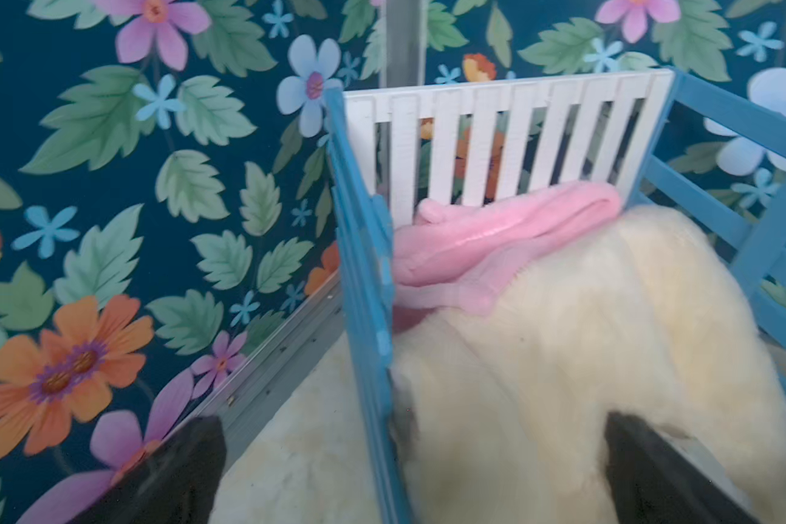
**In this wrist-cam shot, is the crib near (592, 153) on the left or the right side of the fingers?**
right

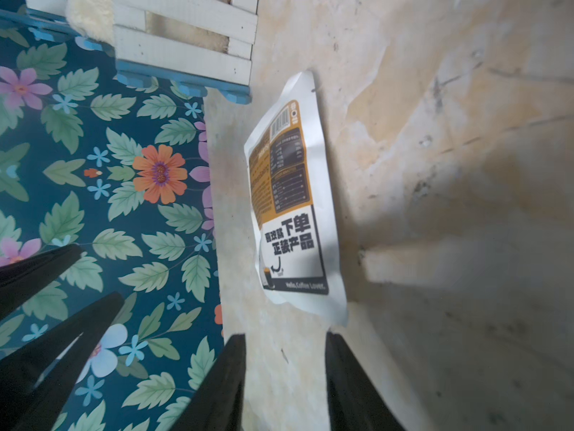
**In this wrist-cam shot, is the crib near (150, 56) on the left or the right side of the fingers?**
left

